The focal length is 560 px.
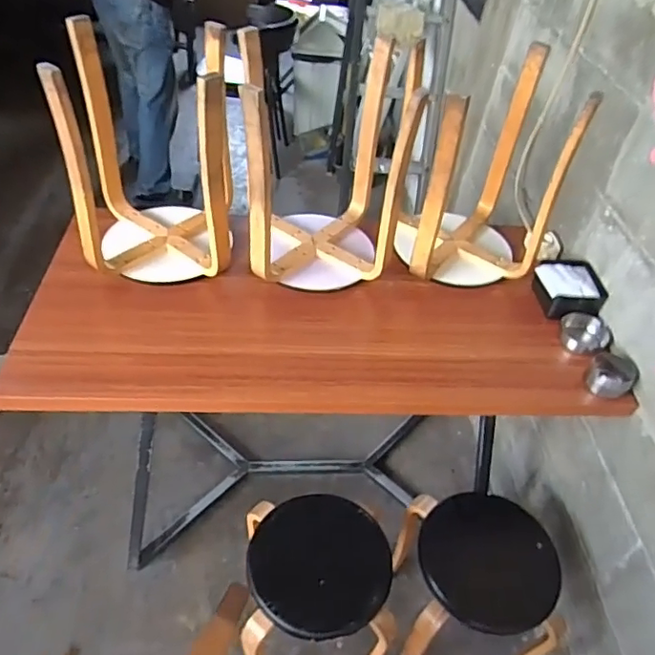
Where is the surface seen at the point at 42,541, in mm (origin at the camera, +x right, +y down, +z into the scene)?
(-781, 588, 1539)

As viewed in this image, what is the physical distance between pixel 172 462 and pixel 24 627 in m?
0.543

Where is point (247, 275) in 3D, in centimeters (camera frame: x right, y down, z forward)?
(-17.8, -11.6, 125.0)

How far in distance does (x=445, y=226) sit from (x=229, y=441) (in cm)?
99.2

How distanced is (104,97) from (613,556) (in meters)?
1.439

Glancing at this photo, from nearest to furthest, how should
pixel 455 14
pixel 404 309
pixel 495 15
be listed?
pixel 404 309
pixel 495 15
pixel 455 14

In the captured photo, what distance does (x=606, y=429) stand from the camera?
1192 mm

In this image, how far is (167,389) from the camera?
1.025 metres

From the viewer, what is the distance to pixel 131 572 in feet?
4.891

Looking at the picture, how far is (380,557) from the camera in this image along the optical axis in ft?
3.702

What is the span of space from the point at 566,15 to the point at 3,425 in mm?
2001

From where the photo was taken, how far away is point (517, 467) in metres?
1.596

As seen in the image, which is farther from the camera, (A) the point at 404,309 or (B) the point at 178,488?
(B) the point at 178,488

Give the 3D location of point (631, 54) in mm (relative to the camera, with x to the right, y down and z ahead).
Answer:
(646, -579, 1192)

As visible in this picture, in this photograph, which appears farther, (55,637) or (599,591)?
(55,637)

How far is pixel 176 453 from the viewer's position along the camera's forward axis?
1.745 meters

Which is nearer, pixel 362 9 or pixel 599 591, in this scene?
pixel 599 591

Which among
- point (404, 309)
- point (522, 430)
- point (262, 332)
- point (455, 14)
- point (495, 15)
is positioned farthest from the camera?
point (455, 14)

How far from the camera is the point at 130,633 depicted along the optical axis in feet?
4.712

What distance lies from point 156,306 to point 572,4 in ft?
4.247

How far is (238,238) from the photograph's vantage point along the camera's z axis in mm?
1287

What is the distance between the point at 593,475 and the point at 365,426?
0.733m

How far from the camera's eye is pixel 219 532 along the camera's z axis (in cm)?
158.8
